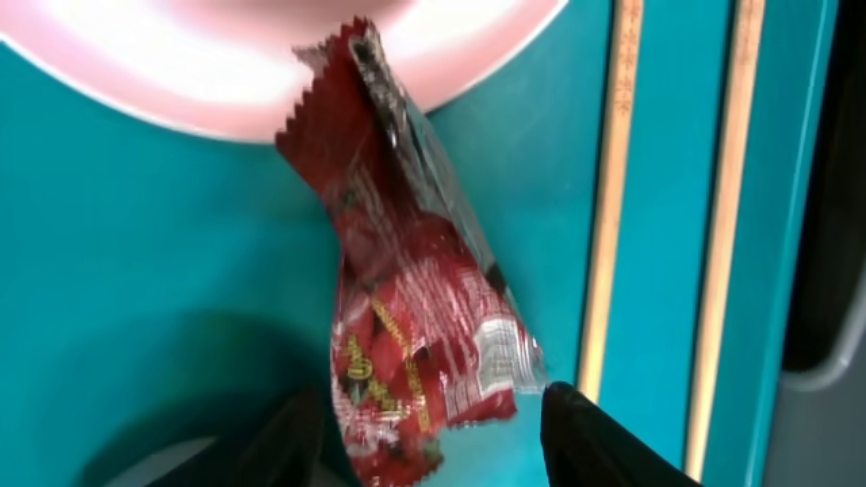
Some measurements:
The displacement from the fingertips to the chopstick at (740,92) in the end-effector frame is ten centimetres right, six centimetres up and seven centimetres forward.
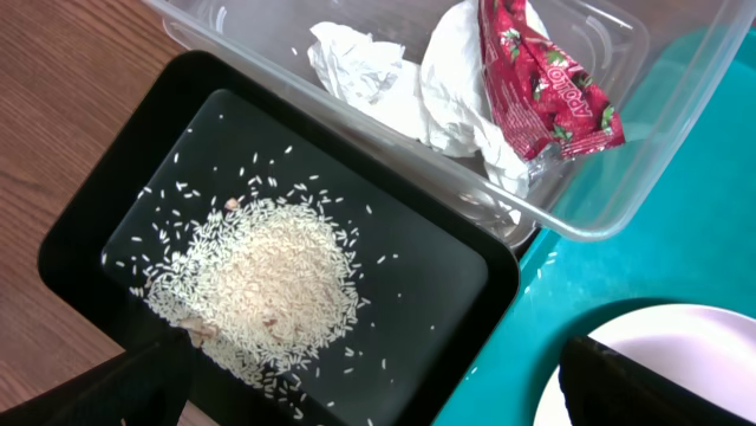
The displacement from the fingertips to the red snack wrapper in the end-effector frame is ten centimetres right, three centimetres up and fourteen centimetres forward.
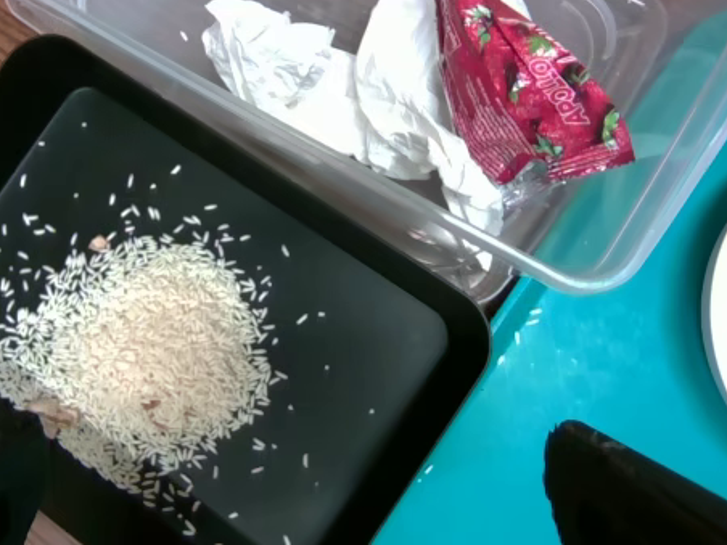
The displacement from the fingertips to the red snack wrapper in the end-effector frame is ten centimetres right, three centimetres up and fourteen centimetres forward.
